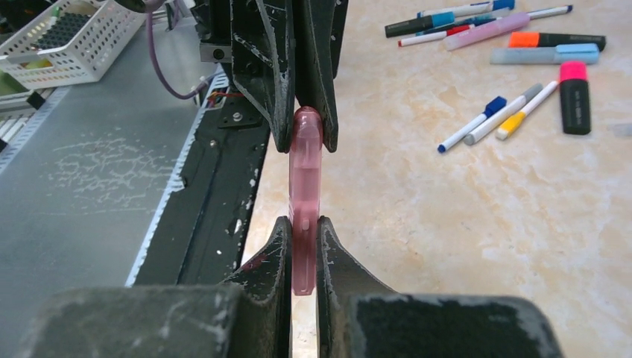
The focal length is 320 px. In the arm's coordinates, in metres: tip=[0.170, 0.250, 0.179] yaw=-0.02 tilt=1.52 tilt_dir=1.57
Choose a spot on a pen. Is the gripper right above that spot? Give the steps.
Pen: pixel (512, 123)
Where the gripper would land: (307, 225)
Error right in the image ≈ 0.195 m
Error up in the image ≈ 0.192 m
Image right, in the arm's axes = (cos(yaw), sin(yaw)) = (cos(-0.02), sin(-0.02)) = (1.000, -0.020)
Image up, in the arm's axes = (-sin(yaw), cos(yaw)) = (0.020, 1.000)
Move = error right * image right + error up * image up = 0.195 * (1.000, -0.020) + 0.192 * (0.020, 1.000) = (0.199, 0.188) m
Goal = tip + move = (0.170, 0.250) + (0.199, 0.188) = (0.369, 0.438) m
Distance to move = sqrt(0.199^2 + 0.188^2) = 0.274 m
Lined up (within 0.02 m)? 0.274 >= 0.02, so no
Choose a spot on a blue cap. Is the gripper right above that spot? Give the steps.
Blue cap: pixel (494, 106)
Where the gripper would land: (307, 225)
Error right in the image ≈ 0.185 m
Error up in the image ≈ 0.221 m
Image right, in the arm's axes = (cos(yaw), sin(yaw)) = (cos(-0.02), sin(-0.02)) = (1.000, -0.020)
Image up, in the arm's axes = (-sin(yaw), cos(yaw)) = (0.020, 1.000)
Move = error right * image right + error up * image up = 0.185 * (1.000, -0.020) + 0.221 * (0.020, 1.000) = (0.189, 0.217) m
Goal = tip + move = (0.170, 0.250) + (0.189, 0.217) = (0.359, 0.467) m
Distance to move = sqrt(0.189^2 + 0.217^2) = 0.288 m
Lined up (within 0.02 m)? 0.288 >= 0.02, so no
